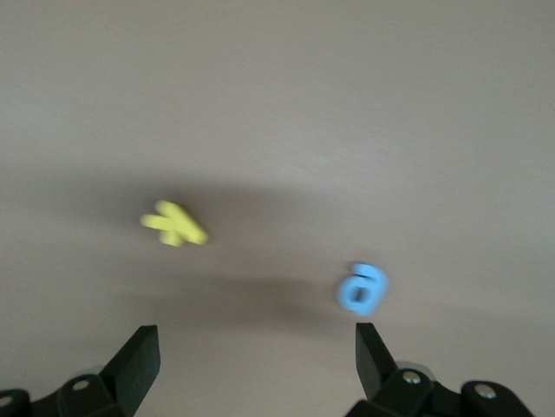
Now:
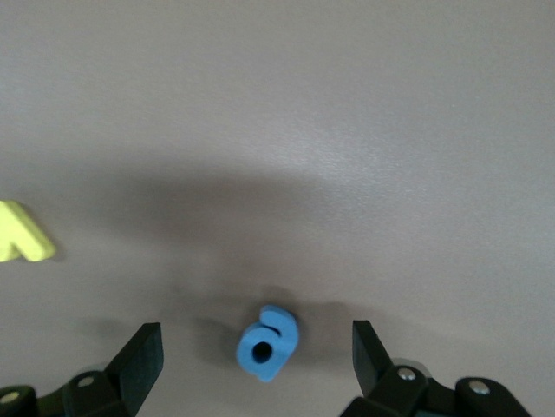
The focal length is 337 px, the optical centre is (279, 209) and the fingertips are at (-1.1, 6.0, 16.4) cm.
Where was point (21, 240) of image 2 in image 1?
[188, 230]
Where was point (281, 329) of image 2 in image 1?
[373, 277]
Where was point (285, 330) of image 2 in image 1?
[377, 277]
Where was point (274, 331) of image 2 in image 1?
[367, 279]
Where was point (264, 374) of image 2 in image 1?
[362, 309]
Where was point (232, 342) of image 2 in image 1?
[335, 290]
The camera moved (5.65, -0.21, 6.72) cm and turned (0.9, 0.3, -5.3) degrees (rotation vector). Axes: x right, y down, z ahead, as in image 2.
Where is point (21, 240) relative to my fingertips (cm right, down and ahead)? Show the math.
Match in image 1: (188, 230)
Lens distortion: small
Corrected for the turn = (188, 230) rotated by (-0.9, -0.3, 5.3) degrees = (184, 227)
Disparity in x = 184 - 21 = 163 px
Pixels from centre = 184 - 279 = -95 px
Depth = (focal length * move right - pixels from centre * move ahead) / disparity = (337 * 5.65 - (-95) * 6.72) / 163 = (1904.05 - (-638.4)) / 163 = 2542.45 / 163 = 15.6 cm
Right of the camera ~ -12.1 cm
Down from the camera ~ 1.4 cm
Offset = (right, down, depth) - fingertips = (-12.1, 1.4, 15.6) - (-1.1, 6.0, 16.4) = (-11.0, -4.6, -0.8) cm
Between the fingers? no
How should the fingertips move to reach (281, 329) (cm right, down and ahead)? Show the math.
Match in image 1: (373, 277)
Lens distortion: small
Corrected for the turn = (373, 277) rotated by (-0.9, -0.3, 5.3) degrees = (364, 291)
Disparity in x = 364 - 281 = 83 px
Pixels from centre = 364 - 279 = 85 px
Depth = (focal length * move right - pixels from centre * move ahead) / disparity = (337 * 5.65 - 85 * 6.72) / 83 = (1904.05 - 571.2) / 83 = 1332.85 / 83 = 16.1 cm
Right of the camera = (x - centre x) * depth / focal length = (281 - 279) * 16.1 / 337 = 0.1 cm
Down from the camera = (y - centre y) * depth / focal length = (329 - 209) * 16.1 / 337 = 5.7 cm
Offset = (right, down, depth) - fingertips = (0.1, 5.7, 16.1) - (-1.1, 6.0, 16.4) = (1.2, -0.3, -0.3) cm
Between the fingers? yes
